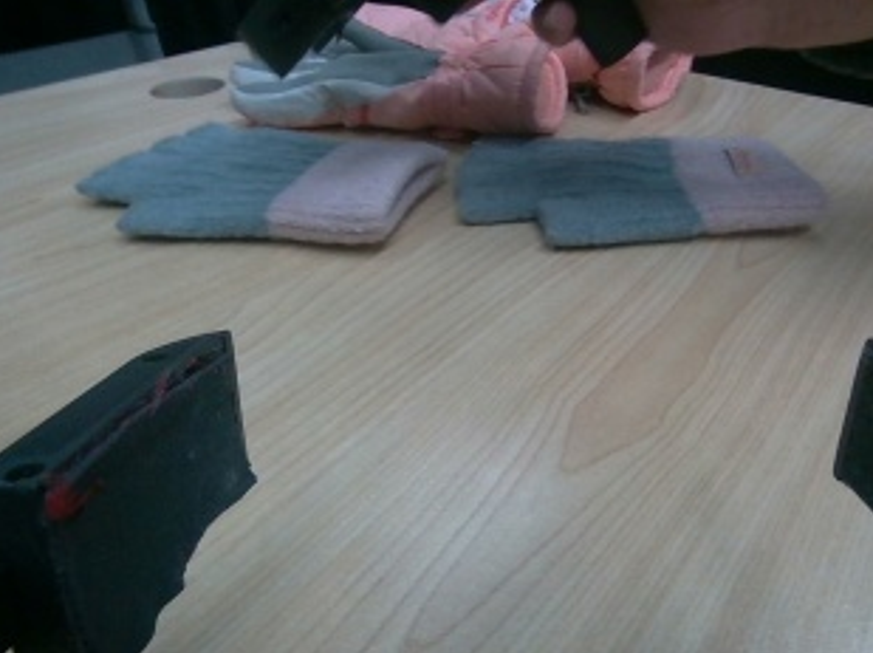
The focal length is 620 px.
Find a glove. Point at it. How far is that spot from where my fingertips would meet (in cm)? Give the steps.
Where the fingertips would meet: pixel (535, 377), depth: about 11.4 cm
Glove: pixel (227, 182), depth: about 27.7 cm
Ahead = object depth - fingertip depth = 27.7 - 11.4 = 16.3 cm
Right of the fingertips: about -12.6 cm
Down from the fingertips: about -7.8 cm
Distance = sqrt(ahead^2 + right^2 + down^2) = sqrt(16.3^2 + (-12.6)^2 + (-7.8)^2) = 22.0 cm
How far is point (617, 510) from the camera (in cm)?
15.2
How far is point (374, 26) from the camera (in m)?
0.365
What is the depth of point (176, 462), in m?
0.075
